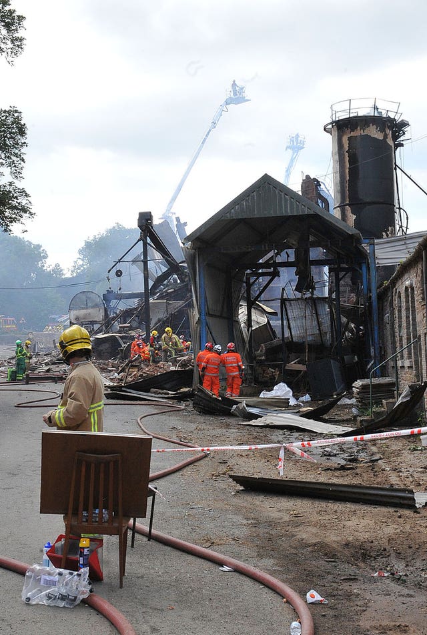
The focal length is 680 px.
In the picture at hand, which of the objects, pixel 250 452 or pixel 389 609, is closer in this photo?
pixel 389 609

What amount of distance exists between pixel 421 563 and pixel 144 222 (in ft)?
94.0

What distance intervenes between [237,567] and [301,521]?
1.98 metres

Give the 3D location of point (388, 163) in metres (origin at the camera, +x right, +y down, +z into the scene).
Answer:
(10.17, -8.93, 39.62)

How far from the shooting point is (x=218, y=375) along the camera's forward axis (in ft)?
60.4

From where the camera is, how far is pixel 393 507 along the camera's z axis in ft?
23.7

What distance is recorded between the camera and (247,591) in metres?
4.71

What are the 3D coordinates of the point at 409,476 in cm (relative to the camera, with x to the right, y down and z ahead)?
(257, 208, 894)

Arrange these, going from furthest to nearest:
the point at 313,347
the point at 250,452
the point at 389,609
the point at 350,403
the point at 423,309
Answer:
1. the point at 313,347
2. the point at 350,403
3. the point at 423,309
4. the point at 250,452
5. the point at 389,609

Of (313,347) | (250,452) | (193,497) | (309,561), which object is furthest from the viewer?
(313,347)

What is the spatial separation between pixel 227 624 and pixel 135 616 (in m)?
0.57

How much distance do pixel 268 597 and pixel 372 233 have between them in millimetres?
36200

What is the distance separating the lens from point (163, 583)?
4.88 meters

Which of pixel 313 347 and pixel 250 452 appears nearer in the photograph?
pixel 250 452

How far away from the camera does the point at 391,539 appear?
6113mm

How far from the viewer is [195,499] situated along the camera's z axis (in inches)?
306

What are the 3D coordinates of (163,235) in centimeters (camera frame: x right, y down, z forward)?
(-485, -804, 6656)

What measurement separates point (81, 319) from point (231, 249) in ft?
105

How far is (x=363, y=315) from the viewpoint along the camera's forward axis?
78.3ft

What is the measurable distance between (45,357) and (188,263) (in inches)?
1058

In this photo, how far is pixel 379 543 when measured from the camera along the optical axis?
6.01 m

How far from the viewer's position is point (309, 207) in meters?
20.1

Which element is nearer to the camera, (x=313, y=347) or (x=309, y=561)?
(x=309, y=561)
